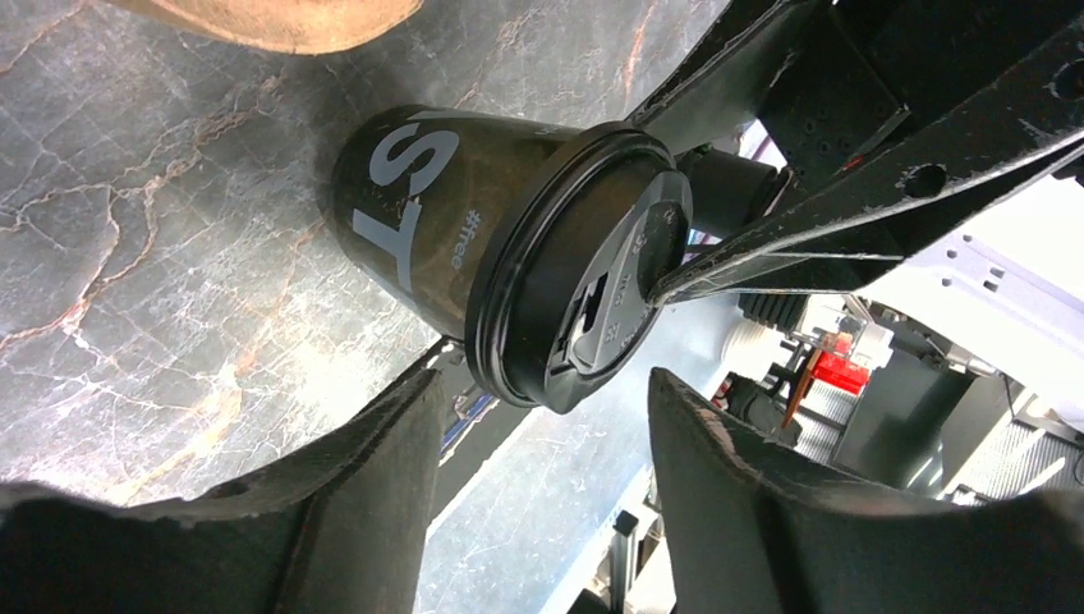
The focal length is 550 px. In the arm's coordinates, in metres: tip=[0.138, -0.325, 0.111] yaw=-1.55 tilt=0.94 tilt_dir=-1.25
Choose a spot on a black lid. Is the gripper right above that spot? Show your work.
Black lid: pixel (563, 314)
Where the gripper would land: (543, 377)
Offset right in the image ≈ 0.000 m
Offset up in the image ≈ 0.025 m
Image right, in the arm's axes = (cos(yaw), sin(yaw)) = (cos(-1.55), sin(-1.55)) = (0.021, -1.000)
Image up, in the arm's axes = (-sin(yaw), cos(yaw)) = (1.000, 0.021)
Move = offset right · image right + offset up · image up = 0.000 · (0.021, -1.000) + 0.025 · (1.000, 0.021) = (0.025, 0.001) m
New position = tip + move = (0.138, -0.325) + (0.025, 0.001) = (0.163, -0.324) m
Distance to move = √(0.025² + 0.001²) = 0.025 m
Lined up (within 0.02 m)? 0.025 ≥ 0.02, so no
